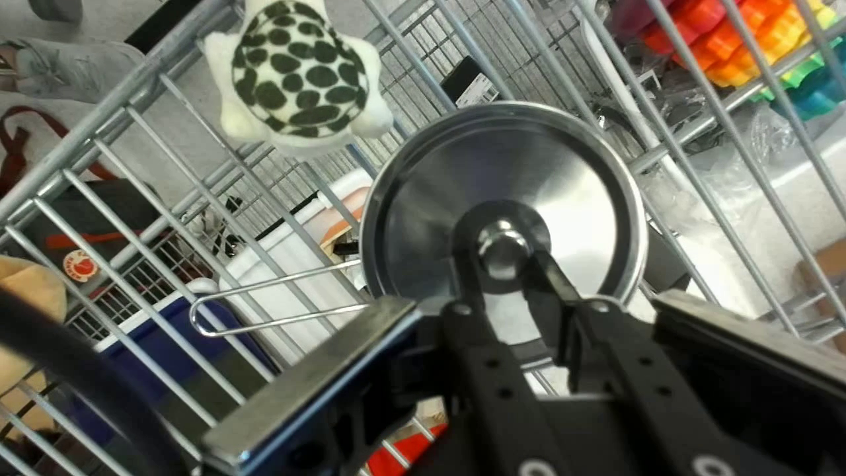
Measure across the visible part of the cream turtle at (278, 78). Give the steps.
Actual size ~ 5.6 cm
Endpoints: (221, 93), (377, 53)
Size in pixels = sqrt((377 - 221)**2 + (93 - 53)**2) = 161 px
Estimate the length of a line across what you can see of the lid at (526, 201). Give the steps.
Actual size ~ 9.7 cm
Endpoints: (368, 201), (639, 201)
Size in pixels = 639 - 368 = 271 px
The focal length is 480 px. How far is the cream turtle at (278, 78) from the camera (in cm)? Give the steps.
Distance from the camera = focal length * actual size / size in pixels = 480 * 5.6 / 161 = 16.7 cm
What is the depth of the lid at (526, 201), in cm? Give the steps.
Distance from the camera = focal length * actual size / size in pixels = 480 * 9.7 / 271 = 17.2 cm
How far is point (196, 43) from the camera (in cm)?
18.7
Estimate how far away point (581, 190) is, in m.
0.173
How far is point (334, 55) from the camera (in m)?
0.162
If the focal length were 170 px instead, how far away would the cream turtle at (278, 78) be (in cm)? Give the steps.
Distance from the camera = focal length * actual size / size in pixels = 170 * 5.6 / 161 = 5.9 cm
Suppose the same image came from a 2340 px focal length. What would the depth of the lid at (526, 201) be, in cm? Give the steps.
Distance from the camera = focal length * actual size / size in pixels = 2340 * 9.7 / 271 = 83.8 cm
